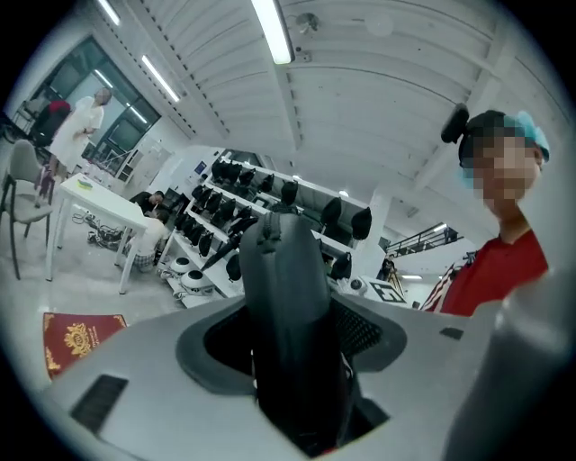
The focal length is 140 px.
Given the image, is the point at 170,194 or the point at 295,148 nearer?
the point at 295,148

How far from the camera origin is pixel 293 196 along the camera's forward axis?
4.004 ft

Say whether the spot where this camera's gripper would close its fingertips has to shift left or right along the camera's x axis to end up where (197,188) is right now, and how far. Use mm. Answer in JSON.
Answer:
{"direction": "left", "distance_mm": 1215}

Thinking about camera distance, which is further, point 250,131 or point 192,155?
point 192,155

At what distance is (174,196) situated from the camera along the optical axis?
3.506 metres

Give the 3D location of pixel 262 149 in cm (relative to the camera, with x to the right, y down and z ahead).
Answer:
(-59.5, -164.7, 254.4)

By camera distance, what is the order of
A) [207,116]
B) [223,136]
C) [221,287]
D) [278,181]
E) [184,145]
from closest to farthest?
[221,287]
[278,181]
[207,116]
[223,136]
[184,145]

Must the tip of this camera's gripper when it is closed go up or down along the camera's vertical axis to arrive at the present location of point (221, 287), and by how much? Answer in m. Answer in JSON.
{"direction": "down", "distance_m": 0.489}

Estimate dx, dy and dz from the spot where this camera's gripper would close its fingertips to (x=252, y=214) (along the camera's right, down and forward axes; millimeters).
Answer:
(-414, -199, 1280)

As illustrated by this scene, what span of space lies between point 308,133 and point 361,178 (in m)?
1.169

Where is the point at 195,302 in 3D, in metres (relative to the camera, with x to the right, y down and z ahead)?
(-1.078, 0.832, 1.241)

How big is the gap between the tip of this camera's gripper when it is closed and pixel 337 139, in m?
2.174

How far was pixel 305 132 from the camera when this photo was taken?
1.856 metres

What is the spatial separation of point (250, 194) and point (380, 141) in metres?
1.783

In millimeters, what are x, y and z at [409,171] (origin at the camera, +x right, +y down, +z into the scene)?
(1633, -793, 1452)

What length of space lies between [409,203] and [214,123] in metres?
3.948

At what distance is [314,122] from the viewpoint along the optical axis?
1617 millimetres

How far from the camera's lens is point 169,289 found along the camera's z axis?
1.257m

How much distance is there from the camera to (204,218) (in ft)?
5.120

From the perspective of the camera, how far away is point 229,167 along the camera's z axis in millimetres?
1474

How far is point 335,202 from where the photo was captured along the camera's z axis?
3.551 ft

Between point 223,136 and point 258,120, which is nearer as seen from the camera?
point 258,120

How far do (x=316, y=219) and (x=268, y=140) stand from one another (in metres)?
2.079

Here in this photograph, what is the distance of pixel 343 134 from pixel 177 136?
453.6 centimetres

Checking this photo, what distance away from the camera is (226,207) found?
4.239 feet

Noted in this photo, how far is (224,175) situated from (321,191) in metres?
1.179

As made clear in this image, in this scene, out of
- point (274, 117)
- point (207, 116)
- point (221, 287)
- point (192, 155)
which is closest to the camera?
point (221, 287)
